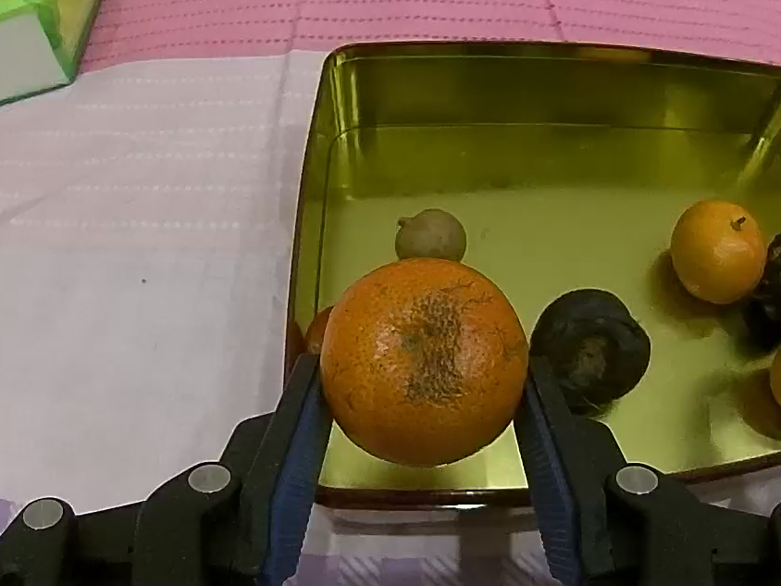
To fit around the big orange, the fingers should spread 4.0 centimetres.
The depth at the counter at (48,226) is 22.7 centimetres.
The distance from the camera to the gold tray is 24.8 centimetres.
